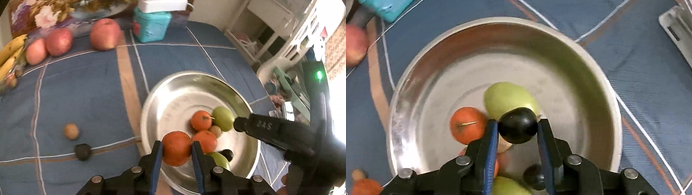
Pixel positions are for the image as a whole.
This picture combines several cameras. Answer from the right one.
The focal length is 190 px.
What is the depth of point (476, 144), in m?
0.094
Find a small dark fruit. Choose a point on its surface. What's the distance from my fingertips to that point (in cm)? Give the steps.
Where the fingertips would meet: at (517, 127), depth ≈ 12.9 cm
Small dark fruit: at (518, 125), depth ≈ 11.1 cm
Ahead = object depth - fingertip depth = 11.1 - 12.9 = -1.8 cm
Right of the fingertips ≈ 0.1 cm
Down from the fingertips ≈ -0.7 cm
Straight-line distance = √(ahead² + right² + down²) = √((-1.8)² + 0.1² + (-0.7)²) = 1.9 cm
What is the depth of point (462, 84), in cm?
19.8
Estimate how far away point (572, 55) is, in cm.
15.6
